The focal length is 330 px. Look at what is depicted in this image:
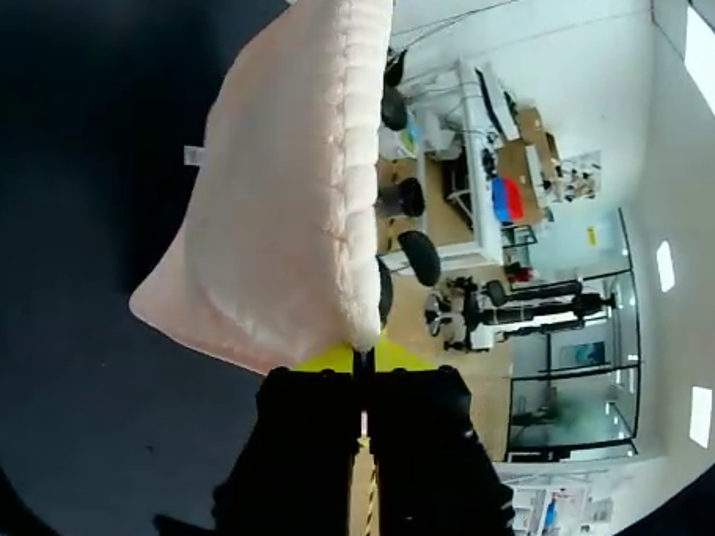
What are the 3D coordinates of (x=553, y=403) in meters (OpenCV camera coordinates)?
(2.548, 1.888, 3.576)

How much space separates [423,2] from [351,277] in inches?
92.15

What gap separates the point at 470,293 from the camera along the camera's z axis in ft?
8.626

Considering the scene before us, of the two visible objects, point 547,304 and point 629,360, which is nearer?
point 547,304

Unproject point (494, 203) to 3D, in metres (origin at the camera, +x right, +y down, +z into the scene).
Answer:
(0.786, -0.356, 1.763)

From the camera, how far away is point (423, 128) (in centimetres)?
233.4

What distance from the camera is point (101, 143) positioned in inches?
11.99

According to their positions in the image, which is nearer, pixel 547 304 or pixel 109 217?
pixel 109 217

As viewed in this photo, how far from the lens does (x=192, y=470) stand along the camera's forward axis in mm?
359

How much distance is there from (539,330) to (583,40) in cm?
235.4

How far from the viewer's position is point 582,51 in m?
1.699

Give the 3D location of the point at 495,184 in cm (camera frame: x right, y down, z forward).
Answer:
(81.1, -47.2, 177.4)

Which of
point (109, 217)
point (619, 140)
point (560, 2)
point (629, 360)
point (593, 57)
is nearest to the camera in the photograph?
point (109, 217)

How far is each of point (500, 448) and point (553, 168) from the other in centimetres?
345.2

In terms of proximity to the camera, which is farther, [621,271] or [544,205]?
[621,271]

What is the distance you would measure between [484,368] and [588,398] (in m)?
1.709

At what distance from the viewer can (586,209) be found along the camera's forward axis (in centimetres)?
381.9

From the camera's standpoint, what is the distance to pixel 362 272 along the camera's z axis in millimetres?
118

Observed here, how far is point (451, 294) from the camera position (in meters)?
2.780

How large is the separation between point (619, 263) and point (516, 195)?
3252 millimetres

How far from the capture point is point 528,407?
3785mm

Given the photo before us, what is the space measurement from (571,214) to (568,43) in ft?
9.466

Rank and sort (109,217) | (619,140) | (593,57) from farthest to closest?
(619,140)
(593,57)
(109,217)
